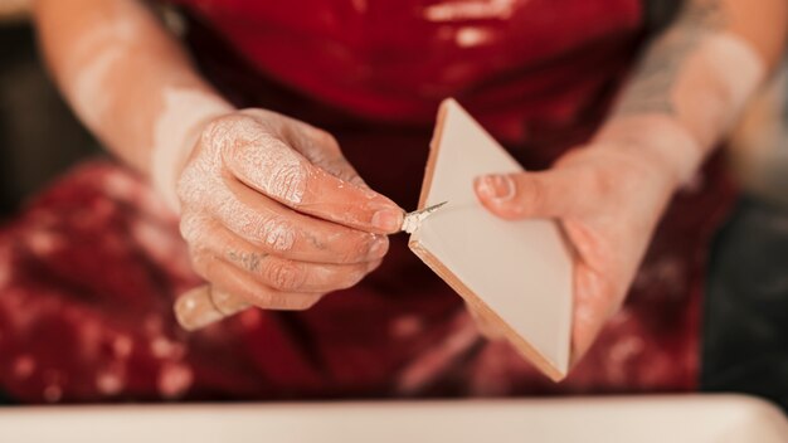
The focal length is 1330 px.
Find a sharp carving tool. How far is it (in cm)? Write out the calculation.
Location: (230, 305)
Opposite edges: (178, 320), (444, 201)
Size in the image = √((444 − 178)² + (320 − 201)²) = 291 px
Physical size ≈ 13.6 cm
Distance from the camera = focal length × physical size / size in the image = 1330 × 13.6 / 291 = 62.2 cm
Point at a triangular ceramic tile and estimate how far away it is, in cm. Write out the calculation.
Location: (495, 246)
Opposite edges: (439, 110), (563, 376)
Size in the image = √((563 − 439)² + (376 − 110)²) = 293 px
Physical size ≈ 13.6 cm
Distance from the camera = focal length × physical size / size in the image = 1330 × 13.6 / 293 = 61.7 cm
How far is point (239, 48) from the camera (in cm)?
83.1
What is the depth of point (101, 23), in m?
0.793
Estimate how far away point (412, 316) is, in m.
0.764
